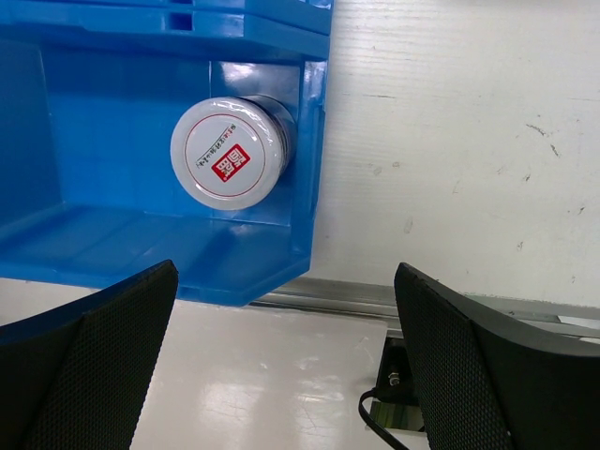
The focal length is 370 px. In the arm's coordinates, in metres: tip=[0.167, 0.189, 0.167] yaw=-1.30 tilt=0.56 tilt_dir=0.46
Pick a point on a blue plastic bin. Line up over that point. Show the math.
Blue plastic bin: at (100, 80)
Spot straight below the gripper: (309, 204)
Offset right in the picture ≈ -0.168 m
Offset up in the picture ≈ 0.082 m
Picture right, in the arm's axes = (cos(yaw), sin(yaw)) = (cos(-1.30), sin(-1.30)) = (0.267, -0.964)
Picture up, in the arm's axes = (-sin(yaw), cos(yaw)) = (0.964, 0.267)
Move = offset right × picture right + offset up × picture up = -0.168 × (0.267, -0.964) + 0.082 × (0.964, 0.267) = (0.034, 0.184) m
Goal = tip + move = (0.167, 0.189) + (0.034, 0.184) = (0.201, 0.373) m
Distance to move = √(0.034² + 0.184²) = 0.187 m
Lined up already (within 0.02 m)? 0.187 ≥ 0.02, so no
